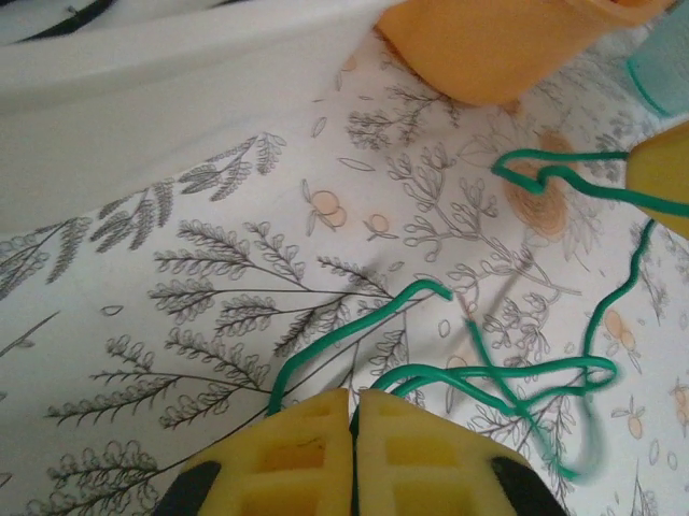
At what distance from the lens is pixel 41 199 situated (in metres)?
0.083

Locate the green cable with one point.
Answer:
(490,376)

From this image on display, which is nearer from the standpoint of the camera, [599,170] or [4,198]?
[4,198]

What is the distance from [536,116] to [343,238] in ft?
0.471

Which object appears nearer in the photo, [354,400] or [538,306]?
[354,400]

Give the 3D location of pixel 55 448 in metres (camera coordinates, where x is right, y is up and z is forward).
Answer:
(-0.060, -0.039, 0.085)

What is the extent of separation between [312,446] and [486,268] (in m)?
0.109

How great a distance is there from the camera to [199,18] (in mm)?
57

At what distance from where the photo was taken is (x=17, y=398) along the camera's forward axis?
0.279 feet

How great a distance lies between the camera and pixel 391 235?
0.144 metres

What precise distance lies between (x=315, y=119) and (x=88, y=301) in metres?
0.091

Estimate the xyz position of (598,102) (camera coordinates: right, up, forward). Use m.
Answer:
(0.152, 0.095, 0.253)

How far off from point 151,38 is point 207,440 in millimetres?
84

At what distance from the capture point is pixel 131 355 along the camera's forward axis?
9.7 cm

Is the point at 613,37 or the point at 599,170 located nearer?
the point at 599,170

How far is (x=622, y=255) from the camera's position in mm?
204

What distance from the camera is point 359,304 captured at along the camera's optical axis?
0.422 feet

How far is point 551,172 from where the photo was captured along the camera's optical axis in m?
0.197
